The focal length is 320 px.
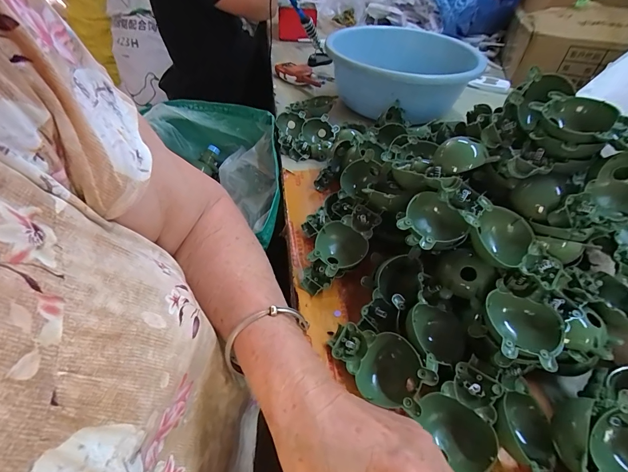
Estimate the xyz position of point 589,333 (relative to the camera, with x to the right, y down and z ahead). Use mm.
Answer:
(245, 86, 287)

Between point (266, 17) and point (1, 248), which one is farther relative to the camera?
point (266, 17)

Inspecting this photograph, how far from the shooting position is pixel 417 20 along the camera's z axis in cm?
104.6

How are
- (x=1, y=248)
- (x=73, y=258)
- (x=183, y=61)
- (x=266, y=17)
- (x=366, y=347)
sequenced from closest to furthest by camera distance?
1. (x=1, y=248)
2. (x=73, y=258)
3. (x=366, y=347)
4. (x=266, y=17)
5. (x=183, y=61)

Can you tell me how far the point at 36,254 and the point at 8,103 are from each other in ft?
0.215

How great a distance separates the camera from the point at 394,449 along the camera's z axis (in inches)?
6.27

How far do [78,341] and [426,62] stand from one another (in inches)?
34.43

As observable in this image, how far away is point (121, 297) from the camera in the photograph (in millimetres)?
165

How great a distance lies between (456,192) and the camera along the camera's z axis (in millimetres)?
334

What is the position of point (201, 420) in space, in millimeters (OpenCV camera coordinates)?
(-84, 138, 242)

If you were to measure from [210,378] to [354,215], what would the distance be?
23.2 cm

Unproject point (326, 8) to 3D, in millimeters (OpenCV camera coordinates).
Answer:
(45, -839, 1190)

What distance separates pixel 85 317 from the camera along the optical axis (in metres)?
0.146

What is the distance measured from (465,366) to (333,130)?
17.35 inches

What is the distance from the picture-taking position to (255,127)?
638 millimetres

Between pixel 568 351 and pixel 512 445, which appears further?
pixel 568 351

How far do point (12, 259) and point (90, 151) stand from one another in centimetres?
6.5

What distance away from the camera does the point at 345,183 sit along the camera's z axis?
43.4cm

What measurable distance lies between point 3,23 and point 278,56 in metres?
0.982

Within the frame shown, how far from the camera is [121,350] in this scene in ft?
0.516

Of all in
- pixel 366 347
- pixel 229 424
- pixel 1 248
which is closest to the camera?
pixel 1 248

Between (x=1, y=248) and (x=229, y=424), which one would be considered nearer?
(x=1, y=248)

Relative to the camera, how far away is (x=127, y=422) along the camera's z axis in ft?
0.516
